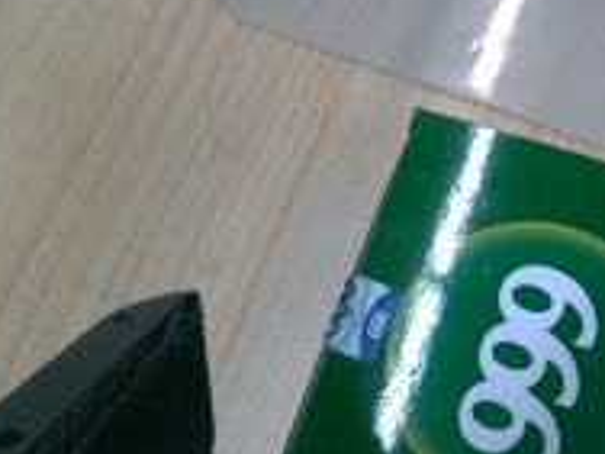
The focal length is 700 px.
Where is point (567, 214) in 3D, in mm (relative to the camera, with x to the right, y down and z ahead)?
(51, -3, 129)

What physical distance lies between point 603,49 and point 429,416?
102 millimetres

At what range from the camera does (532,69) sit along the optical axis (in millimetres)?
187

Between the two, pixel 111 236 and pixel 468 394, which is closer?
pixel 468 394

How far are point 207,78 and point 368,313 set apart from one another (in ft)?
0.462

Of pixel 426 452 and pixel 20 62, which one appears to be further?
pixel 20 62

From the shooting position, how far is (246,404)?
0.213 meters

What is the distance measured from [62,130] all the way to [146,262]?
0.192ft

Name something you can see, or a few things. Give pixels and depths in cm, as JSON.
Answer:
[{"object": "glossy green square cardboard box", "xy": [526, 387], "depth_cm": 12.2}]

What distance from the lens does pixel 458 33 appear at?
0.621 feet

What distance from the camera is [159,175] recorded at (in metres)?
0.243

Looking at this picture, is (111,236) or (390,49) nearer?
(390,49)

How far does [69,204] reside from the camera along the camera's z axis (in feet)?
0.815

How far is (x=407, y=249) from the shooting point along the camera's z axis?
0.444 feet

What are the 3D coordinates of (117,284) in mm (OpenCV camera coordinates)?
(-57, 19, 235)

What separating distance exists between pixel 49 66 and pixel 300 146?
3.82 inches

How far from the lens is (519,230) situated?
0.429 feet

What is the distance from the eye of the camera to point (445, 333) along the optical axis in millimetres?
129
